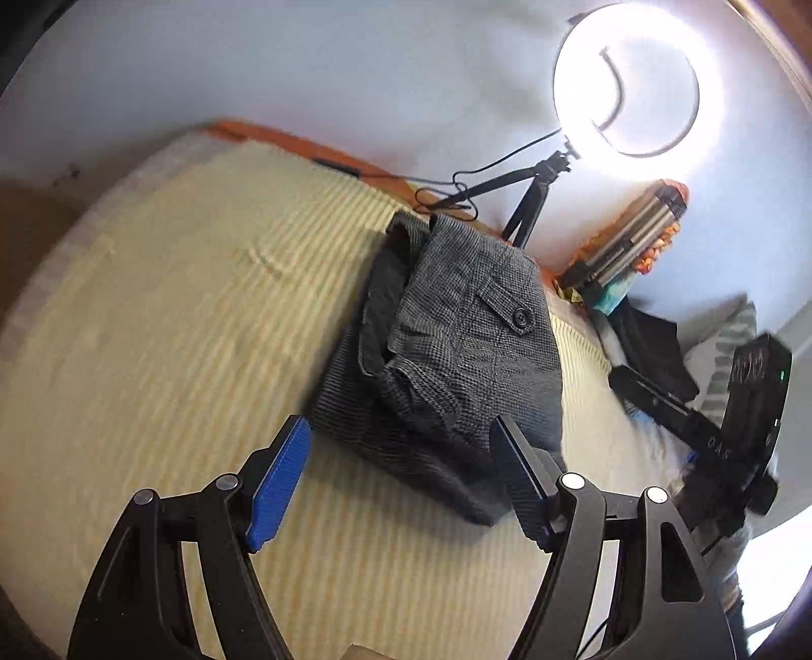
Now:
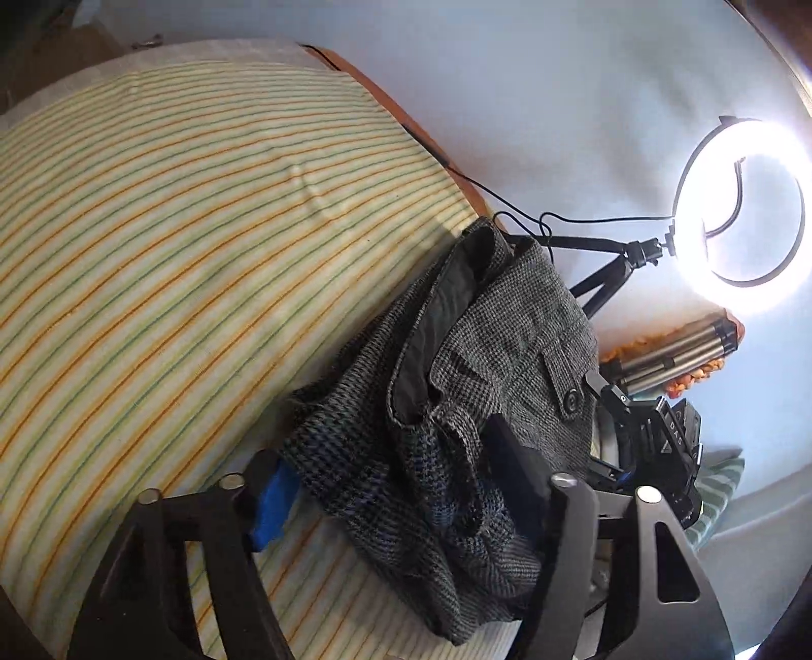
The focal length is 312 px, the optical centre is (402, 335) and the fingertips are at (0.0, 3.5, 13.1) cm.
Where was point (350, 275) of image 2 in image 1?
[319, 304]
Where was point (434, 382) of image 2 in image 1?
[392, 349]
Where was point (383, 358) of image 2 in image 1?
[351, 348]
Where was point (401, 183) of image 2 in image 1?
[329, 213]
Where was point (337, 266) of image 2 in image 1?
[308, 302]
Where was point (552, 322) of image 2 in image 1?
[478, 267]
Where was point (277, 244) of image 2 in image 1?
[267, 307]
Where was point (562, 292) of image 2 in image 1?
[476, 241]
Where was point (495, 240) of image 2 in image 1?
[407, 231]
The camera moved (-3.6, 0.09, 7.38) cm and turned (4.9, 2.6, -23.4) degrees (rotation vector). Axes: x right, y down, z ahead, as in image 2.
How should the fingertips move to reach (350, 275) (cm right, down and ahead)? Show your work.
In image 1: (319, 304)
Lens distortion: small
Without the rotation = (319, 304) rotated by (-4.9, -2.6, 23.4) degrees = (319, 297)
Shift in x = 319 - 350 = -31 px
Pixels from centre = 319 - 402 = -83 px
Depth = (focal length · move right - pixels from centre · move ahead) / shift = (312 · (-3.6) - (-83) · 7.38) / (-31) = (-1123.2 - (-612.54)) / (-31) = -510.66 / (-31) = 16.5 cm
Right of the camera = (x - centre x) · depth / focal length = (350 - 402) · 16.5 / 312 = -2.8 cm
Down from the camera = (y - centre y) · depth / focal length = (275 - 335) · 16.5 / 312 = -3.2 cm
Offset = (right, down, depth) - fingertips = (-2.8, -3.2, 16.5) - (0.0, 3.5, 13.1) = (-2.8, -6.7, 3.4) cm
Between the fingers? no
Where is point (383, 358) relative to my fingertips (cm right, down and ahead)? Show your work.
In image 1: (351, 348)
Lens distortion: small
Without the rotation = (351, 348) rotated by (-4.9, -2.6, 23.4) degrees = (330, 350)
Shift in x = 330 - 383 = -53 px
Pixels from centre = 330 - 402 = -72 px
Depth = (focal length · move right - pixels from centre · move ahead) / shift = (312 · (-3.6) - (-72) · 7.38) / (-53) = (-1123.2 - (-531.36)) / (-53) = -591.84 / (-53) = 11.2 cm
Right of the camera = (x - centre x) · depth / focal length = (383 - 402) · 11.2 / 312 = -0.7 cm
Down from the camera = (y - centre y) · depth / focal length = (358 - 335) · 11.2 / 312 = 0.8 cm
Offset = (right, down, depth) - fingertips = (-0.7, 0.8, 11.2) - (0.0, 3.5, 13.1) = (-0.7, -2.7, -1.9) cm
Between the fingers? no
